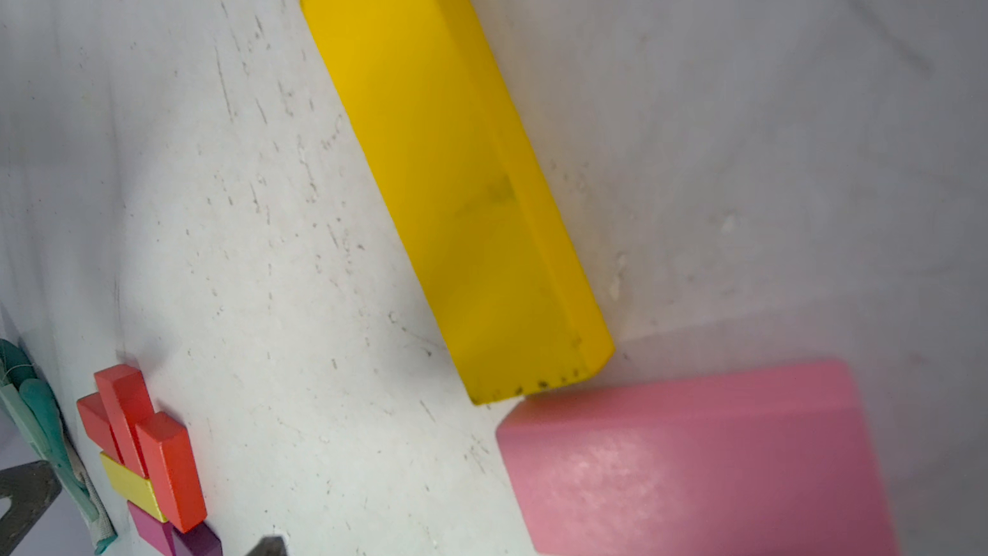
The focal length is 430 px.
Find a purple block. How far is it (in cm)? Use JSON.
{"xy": [198, 546], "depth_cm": 25.1}
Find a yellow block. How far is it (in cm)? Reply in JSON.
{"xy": [398, 34], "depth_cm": 8.0}
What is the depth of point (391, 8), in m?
0.08
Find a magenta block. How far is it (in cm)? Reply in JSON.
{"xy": [718, 476], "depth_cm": 7.0}
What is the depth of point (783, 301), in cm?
7.1
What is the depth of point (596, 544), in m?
0.09
